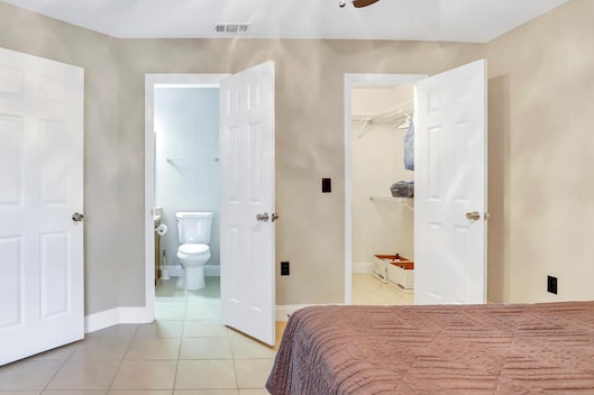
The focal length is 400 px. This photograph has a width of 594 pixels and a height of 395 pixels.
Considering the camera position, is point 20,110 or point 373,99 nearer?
point 20,110

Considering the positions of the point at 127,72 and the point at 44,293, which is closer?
the point at 44,293

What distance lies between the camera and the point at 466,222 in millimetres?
2899

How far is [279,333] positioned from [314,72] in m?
2.14

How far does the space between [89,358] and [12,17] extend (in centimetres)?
233

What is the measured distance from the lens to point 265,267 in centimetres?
291

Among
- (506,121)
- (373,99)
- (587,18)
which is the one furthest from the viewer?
(373,99)

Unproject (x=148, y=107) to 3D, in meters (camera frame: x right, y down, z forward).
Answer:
(-1.21, -0.74, 3.28)

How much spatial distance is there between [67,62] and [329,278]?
2.64m

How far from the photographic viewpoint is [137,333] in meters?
3.02

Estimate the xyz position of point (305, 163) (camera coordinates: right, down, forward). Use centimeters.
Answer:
(7, -28, 335)

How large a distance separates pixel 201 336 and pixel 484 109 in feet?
8.66

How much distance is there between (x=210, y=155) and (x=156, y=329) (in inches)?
99.7

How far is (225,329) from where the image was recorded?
3.17m

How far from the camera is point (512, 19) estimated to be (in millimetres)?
2982

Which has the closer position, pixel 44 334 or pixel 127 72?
pixel 44 334

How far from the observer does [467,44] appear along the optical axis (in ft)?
11.3

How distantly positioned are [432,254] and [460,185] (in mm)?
604

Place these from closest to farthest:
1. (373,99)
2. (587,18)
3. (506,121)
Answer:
(587,18)
(506,121)
(373,99)

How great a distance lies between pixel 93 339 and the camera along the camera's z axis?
2916mm

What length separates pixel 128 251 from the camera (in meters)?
3.25

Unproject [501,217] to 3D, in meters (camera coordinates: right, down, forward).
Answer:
(1.63, 0.16, 3.20)

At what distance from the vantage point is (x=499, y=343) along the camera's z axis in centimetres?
112
